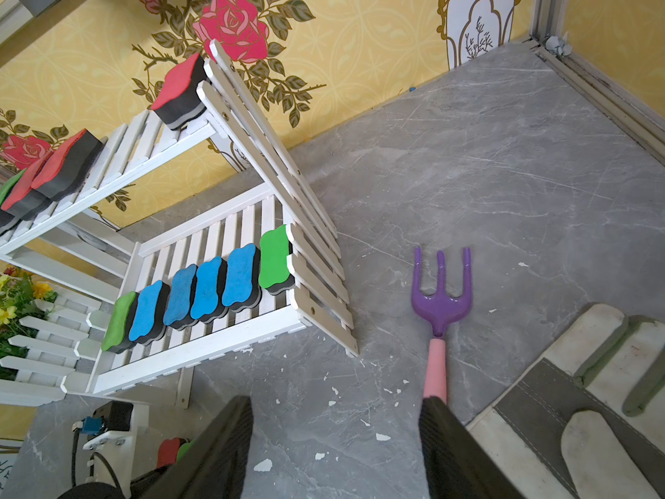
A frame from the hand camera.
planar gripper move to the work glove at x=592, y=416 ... 0.230 metres right and 0.145 metres down
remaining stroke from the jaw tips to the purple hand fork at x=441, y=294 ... 0.234 metres
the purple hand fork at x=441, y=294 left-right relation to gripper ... Right
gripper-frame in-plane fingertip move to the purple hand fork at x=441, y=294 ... 0.138 metres right and 0.116 metres down
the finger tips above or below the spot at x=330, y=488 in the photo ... Above
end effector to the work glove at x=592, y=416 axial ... 0.100 metres
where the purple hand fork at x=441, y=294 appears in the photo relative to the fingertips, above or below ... Above
